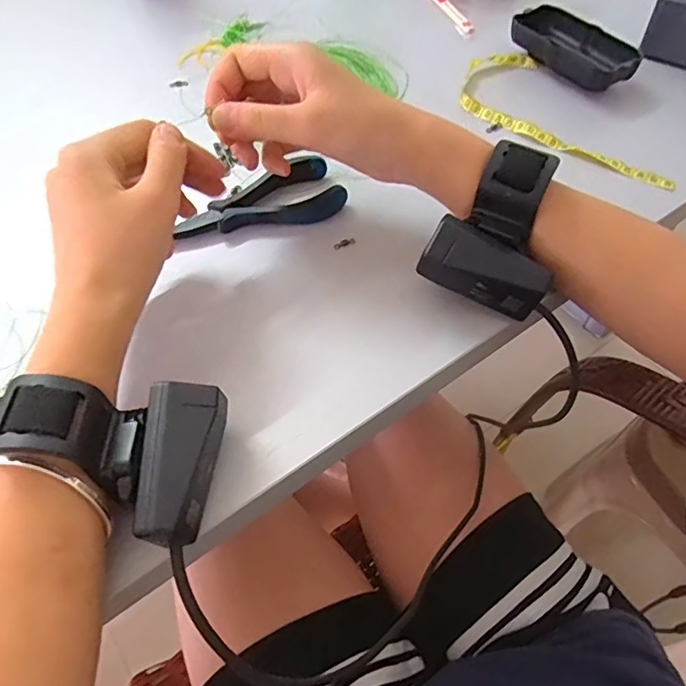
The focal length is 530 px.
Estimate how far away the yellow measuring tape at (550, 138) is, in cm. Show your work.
Endpoints: (459, 104), (673, 181)
True size: about 17.9 cm
Apparent size = sqrt((673 - 459)^2 + (181 - 104)^2) = 227 px
Depth = focal length * true size / apparent size = 530 * 17.9 / 227 = 41.8 cm
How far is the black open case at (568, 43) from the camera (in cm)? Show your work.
Endpoints: (515, 14), (629, 79)
True size: about 11.0 cm
Apparent size = sqrt((629 - 515)^2 + (79 - 14)^2) = 131 px
Depth = focal length * true size / apparent size = 530 * 11.0 / 131 = 44.5 cm
